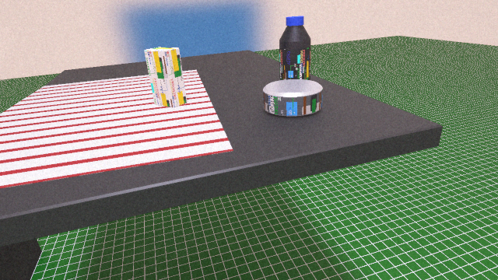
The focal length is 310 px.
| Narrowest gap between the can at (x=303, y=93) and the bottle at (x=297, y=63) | 2.1 inches |
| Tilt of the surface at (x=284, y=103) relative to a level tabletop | 90 degrees |
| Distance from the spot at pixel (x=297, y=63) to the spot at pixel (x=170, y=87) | 8.4 inches |
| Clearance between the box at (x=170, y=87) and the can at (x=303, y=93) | 5.4 inches |
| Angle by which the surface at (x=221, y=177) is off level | 90 degrees |
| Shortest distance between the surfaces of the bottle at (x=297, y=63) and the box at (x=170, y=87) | 6.7 inches |
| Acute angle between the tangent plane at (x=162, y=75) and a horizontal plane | 90 degrees |
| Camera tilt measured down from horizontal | 24 degrees |
